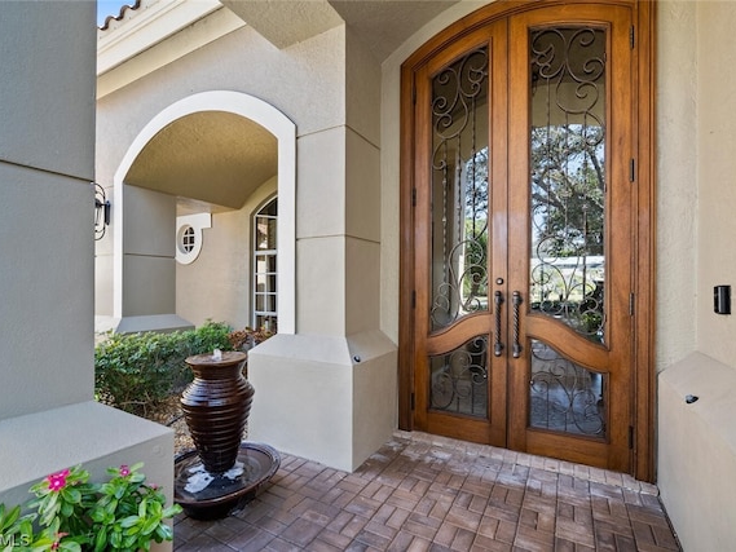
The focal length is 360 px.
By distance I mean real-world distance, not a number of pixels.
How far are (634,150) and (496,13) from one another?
1483mm

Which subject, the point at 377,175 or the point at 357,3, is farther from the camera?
the point at 377,175

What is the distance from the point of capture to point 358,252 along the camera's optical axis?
3009 millimetres

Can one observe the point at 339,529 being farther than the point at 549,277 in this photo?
No

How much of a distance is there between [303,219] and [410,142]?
45.7 inches

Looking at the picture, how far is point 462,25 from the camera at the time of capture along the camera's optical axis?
3.00 meters

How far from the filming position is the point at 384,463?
275 cm

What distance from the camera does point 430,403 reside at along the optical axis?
10.4ft

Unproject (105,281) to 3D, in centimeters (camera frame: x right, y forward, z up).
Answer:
(-334, 453, -6)

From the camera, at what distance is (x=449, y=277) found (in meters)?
3.08

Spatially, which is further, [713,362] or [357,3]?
[357,3]

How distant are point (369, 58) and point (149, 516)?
3425 mm

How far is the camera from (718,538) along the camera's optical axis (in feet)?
4.84

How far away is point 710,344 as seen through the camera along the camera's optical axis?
212 centimetres

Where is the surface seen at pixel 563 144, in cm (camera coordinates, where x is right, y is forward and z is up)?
(144, 273, 98)

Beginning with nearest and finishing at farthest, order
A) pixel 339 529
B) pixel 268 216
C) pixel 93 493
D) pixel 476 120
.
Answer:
pixel 93 493 → pixel 339 529 → pixel 476 120 → pixel 268 216

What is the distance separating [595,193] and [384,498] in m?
2.52

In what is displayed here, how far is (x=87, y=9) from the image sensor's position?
4.51 ft

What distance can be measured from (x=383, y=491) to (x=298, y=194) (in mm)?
2289

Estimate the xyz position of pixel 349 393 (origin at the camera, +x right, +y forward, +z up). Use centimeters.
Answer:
(-14, 265, -85)

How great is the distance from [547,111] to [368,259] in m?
1.77

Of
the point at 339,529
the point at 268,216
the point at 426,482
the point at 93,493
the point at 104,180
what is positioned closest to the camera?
the point at 93,493

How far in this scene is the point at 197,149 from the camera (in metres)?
4.40
